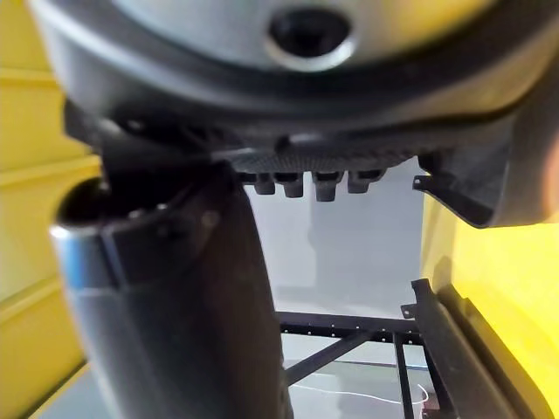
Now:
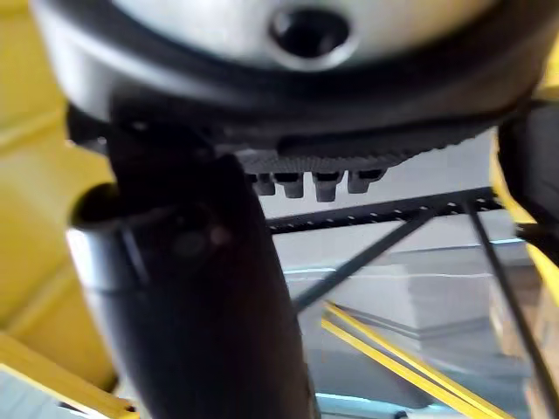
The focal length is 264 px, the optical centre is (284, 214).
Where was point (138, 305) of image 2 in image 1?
on the gripper
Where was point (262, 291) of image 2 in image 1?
on the gripper
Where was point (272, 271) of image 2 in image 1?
on the gripper
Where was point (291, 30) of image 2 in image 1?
on the gripper
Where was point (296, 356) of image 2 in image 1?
on the gripper
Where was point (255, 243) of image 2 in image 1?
on the gripper
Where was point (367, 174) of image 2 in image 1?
on the gripper
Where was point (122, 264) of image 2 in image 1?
on the gripper
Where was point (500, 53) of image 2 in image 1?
on the gripper
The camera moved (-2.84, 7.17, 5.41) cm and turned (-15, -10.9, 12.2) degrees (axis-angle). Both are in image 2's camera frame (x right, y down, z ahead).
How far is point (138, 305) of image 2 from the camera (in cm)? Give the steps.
Match in image 1: it moves with the camera, so can't triangulate
Depth by eye ≈ 5.0 cm
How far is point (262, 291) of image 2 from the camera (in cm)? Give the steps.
Match in image 1: it moves with the camera, so can't triangulate
Depth by eye ≈ 6.1 cm
